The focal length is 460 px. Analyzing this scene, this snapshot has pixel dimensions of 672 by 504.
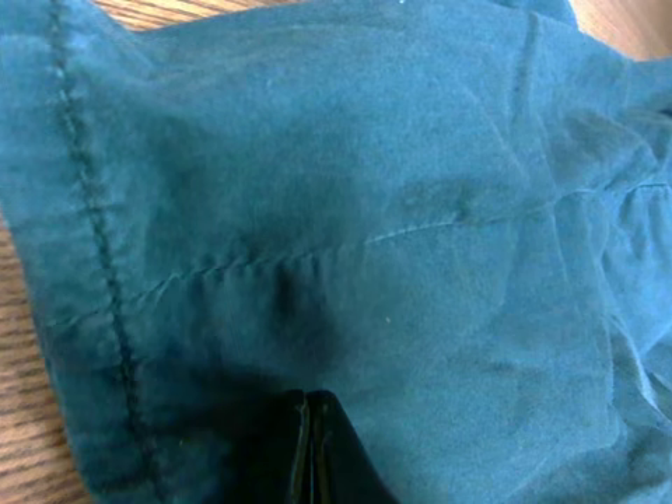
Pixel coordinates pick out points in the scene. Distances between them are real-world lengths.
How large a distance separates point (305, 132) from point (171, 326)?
52 millimetres

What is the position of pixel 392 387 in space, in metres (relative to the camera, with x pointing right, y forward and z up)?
(0.014, 0.111, -0.033)

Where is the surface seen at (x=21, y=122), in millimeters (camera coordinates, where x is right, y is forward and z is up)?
(-50, 69, 21)

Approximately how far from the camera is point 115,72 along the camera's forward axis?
0.261 ft

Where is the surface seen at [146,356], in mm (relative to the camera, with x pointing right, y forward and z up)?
(-33, 78, -18)

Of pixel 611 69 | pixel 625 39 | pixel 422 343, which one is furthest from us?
pixel 625 39

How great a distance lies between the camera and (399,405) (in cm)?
11.2

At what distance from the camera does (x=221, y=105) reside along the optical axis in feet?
0.297

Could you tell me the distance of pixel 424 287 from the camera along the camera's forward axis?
0.122m

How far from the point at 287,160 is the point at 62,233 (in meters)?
0.047

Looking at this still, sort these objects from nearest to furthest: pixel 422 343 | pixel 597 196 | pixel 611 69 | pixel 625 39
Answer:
pixel 422 343, pixel 597 196, pixel 611 69, pixel 625 39

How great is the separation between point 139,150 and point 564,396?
15.0cm

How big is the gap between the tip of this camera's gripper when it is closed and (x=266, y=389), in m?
0.011

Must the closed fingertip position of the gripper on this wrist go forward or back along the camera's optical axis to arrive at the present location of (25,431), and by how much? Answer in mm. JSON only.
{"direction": "back", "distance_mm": 29}

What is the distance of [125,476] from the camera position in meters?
0.075

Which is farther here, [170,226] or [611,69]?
[611,69]

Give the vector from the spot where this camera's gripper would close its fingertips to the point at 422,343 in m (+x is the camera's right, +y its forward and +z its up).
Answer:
(0.028, 0.023, 0.010)

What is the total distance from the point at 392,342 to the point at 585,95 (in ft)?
0.586

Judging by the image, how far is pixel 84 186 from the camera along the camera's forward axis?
7.4cm

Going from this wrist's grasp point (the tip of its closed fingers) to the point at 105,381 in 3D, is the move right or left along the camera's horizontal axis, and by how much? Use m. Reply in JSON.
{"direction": "left", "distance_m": 0.033}

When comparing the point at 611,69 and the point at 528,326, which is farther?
the point at 611,69

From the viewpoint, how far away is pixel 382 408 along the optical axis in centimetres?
10.9

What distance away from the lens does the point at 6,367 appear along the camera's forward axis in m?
0.066

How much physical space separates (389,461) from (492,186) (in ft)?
0.293

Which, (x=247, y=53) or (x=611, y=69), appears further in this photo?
(x=611, y=69)

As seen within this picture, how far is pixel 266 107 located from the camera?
3.83 inches

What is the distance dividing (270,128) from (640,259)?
213mm
